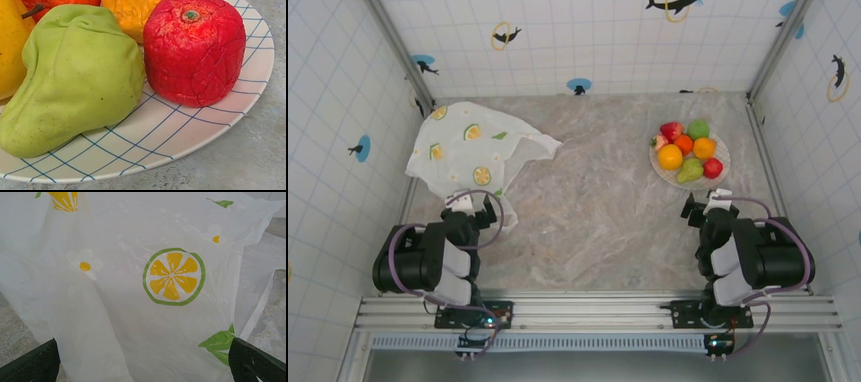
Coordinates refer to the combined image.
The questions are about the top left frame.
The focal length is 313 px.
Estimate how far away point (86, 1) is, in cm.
21.3
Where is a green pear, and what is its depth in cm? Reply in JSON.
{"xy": [75, 79], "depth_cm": 13.9}
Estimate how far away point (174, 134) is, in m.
0.17
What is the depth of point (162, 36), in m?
0.15
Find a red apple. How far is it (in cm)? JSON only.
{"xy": [194, 46], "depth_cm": 15.0}
